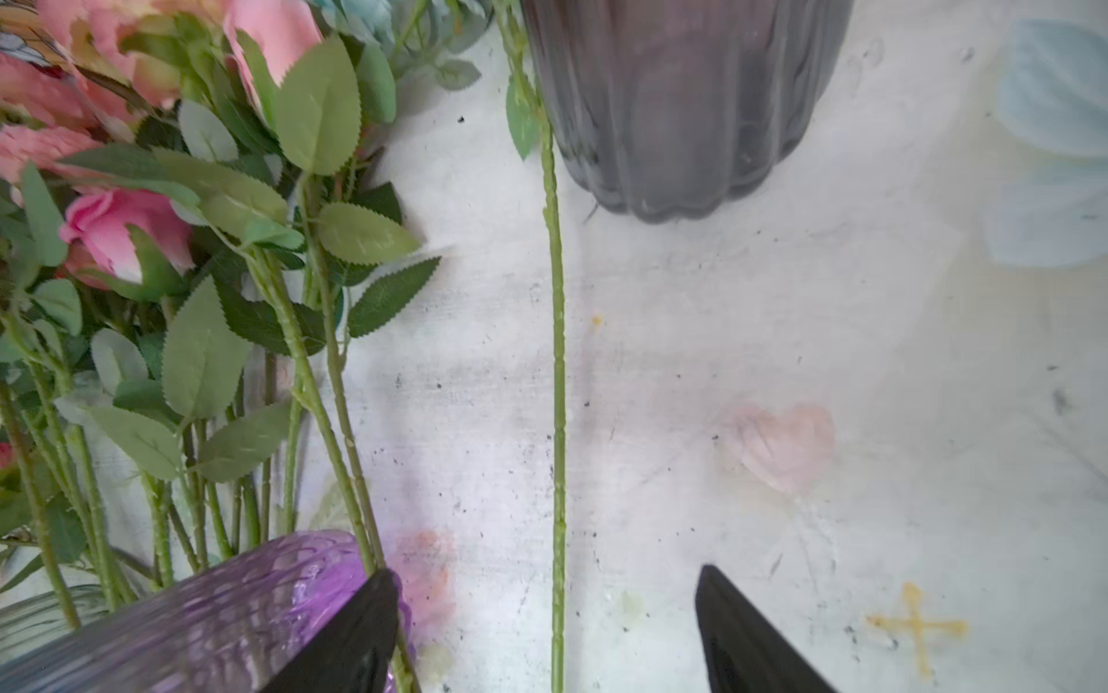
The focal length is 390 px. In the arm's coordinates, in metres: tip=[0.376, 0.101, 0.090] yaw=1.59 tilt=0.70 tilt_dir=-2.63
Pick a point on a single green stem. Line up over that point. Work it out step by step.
Single green stem: at (558, 390)
Spot straight below the gripper: (615, 511)
Error right in the image ≈ -0.022 m
Error up in the image ≈ 0.049 m
Image right, in the arm's axes = (cos(yaw), sin(yaw)) = (cos(1.59), sin(1.59)) = (-0.019, 1.000)
Image up, in the arm's axes = (-sin(yaw), cos(yaw)) = (-1.000, -0.019)
Move = error right × image right + error up × image up = -0.022 × (-0.019, 1.000) + 0.049 × (-1.000, -0.019) = (-0.049, -0.023) m
Target = tip + move = (0.376, 0.101) + (-0.049, -0.023) = (0.327, 0.078) m
Distance to move = √((-0.049)² + (-0.023)²) = 0.054 m
Lined up before the move (within 0.02 m)? 0.054 ≥ 0.02, so no
